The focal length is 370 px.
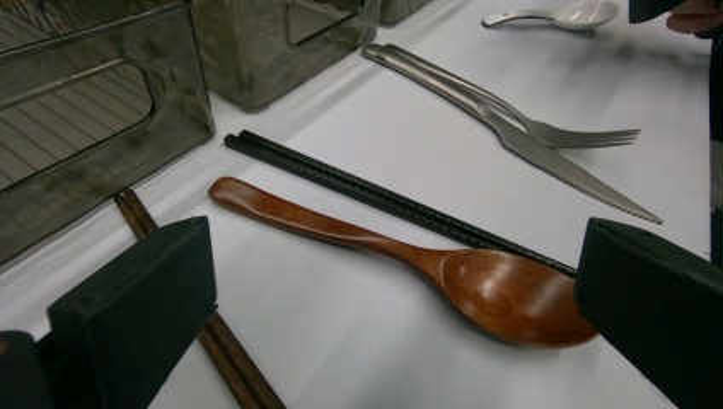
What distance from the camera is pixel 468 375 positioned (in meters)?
0.15

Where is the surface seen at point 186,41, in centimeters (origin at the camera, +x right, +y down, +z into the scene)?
(-8.1, -7.6, 17.1)

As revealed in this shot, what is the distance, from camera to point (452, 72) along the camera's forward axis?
29.6 centimetres

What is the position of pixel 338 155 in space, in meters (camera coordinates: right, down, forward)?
(-0.014, -0.029, 0.219)

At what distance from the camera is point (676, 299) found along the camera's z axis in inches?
2.50

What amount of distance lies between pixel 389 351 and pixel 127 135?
151 mm

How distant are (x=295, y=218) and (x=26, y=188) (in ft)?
0.35

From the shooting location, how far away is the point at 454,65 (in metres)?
0.30

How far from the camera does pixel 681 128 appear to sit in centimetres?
27.4

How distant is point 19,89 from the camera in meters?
0.13

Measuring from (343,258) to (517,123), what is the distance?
0.543ft

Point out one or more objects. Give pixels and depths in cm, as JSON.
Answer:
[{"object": "wooden spoon", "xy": [503, 293], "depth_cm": 15.5}]

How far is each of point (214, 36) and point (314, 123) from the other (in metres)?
0.07

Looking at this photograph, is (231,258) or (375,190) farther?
(375,190)

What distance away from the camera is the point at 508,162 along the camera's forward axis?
0.756 ft

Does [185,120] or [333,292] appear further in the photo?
[185,120]

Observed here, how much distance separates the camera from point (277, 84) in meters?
0.24

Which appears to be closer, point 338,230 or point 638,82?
point 338,230
